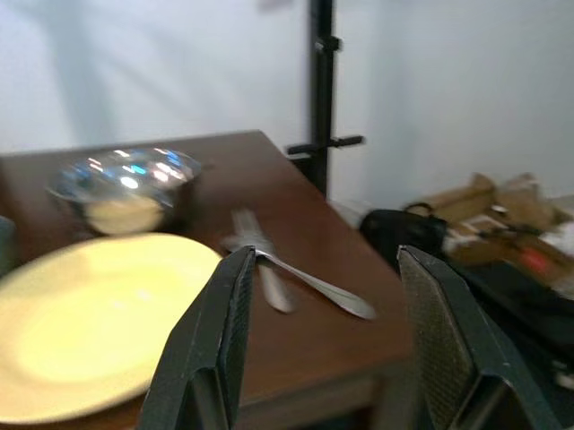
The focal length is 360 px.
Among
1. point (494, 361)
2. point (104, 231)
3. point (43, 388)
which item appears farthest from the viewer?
point (104, 231)

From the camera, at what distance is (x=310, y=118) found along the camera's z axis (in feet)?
3.43

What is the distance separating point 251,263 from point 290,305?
0.730 ft

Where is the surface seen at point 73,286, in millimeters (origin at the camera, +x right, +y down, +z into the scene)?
(-203, 72, 341)

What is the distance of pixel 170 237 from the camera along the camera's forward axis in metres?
0.39

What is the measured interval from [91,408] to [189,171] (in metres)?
0.29

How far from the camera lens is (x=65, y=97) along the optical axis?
964 millimetres

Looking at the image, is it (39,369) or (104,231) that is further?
(104,231)

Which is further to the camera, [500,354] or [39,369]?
[39,369]

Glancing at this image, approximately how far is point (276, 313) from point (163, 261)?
0.14m

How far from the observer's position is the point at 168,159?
1.618 feet

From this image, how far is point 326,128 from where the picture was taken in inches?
40.49

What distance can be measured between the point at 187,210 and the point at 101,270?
0.12 meters

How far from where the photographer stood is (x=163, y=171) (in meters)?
0.49

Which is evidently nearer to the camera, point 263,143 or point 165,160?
point 165,160

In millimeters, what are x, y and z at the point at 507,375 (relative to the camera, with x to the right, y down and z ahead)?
(39, 30, 65)

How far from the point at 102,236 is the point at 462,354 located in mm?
422

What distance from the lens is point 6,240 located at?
34.0cm

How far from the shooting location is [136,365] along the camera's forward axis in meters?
0.26

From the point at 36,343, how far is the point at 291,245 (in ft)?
0.80

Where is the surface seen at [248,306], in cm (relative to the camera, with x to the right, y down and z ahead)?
(-1.0, 2.5, 9.6)

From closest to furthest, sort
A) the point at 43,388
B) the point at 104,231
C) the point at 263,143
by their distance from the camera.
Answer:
the point at 43,388 → the point at 104,231 → the point at 263,143

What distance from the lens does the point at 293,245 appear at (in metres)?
0.40
